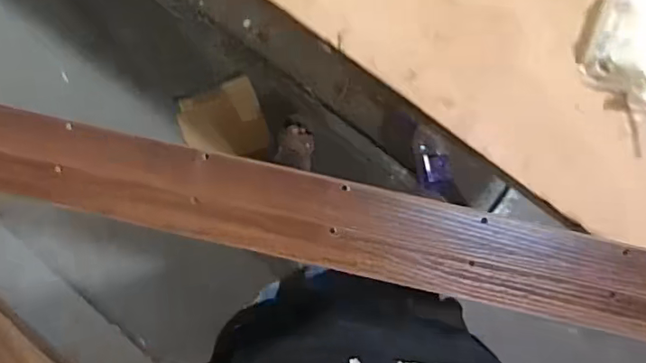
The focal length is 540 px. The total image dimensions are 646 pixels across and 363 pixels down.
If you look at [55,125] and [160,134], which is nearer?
[55,125]

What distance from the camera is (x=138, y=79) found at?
157.5 cm

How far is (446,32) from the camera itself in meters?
0.674

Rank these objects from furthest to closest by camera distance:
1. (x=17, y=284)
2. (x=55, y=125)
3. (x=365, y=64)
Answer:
(x=17, y=284)
(x=365, y=64)
(x=55, y=125)

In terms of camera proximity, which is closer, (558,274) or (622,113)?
(558,274)

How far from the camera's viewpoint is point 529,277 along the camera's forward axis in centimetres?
50.4

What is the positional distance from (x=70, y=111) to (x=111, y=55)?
205mm

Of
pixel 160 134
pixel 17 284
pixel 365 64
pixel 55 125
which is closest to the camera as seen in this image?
pixel 55 125

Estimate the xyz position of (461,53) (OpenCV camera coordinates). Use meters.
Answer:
(0.170, -0.159, 0.673)

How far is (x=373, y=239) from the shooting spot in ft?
1.616

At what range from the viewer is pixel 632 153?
67.9cm

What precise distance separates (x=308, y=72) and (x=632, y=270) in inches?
45.11

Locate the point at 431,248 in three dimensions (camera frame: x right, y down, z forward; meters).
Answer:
(0.097, 0.060, 0.497)

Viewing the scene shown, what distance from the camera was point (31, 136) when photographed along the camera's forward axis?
470 mm

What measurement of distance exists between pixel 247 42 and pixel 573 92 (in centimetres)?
106.2

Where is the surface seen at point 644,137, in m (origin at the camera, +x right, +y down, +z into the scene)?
(0.384, -0.054, 0.673)

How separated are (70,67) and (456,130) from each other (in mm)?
1281

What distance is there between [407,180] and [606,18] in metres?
0.890

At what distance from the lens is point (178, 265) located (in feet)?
4.959

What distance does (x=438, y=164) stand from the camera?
1.476 metres

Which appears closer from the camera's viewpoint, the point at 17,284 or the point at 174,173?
the point at 174,173

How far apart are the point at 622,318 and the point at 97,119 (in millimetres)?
1439

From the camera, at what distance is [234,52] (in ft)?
5.118
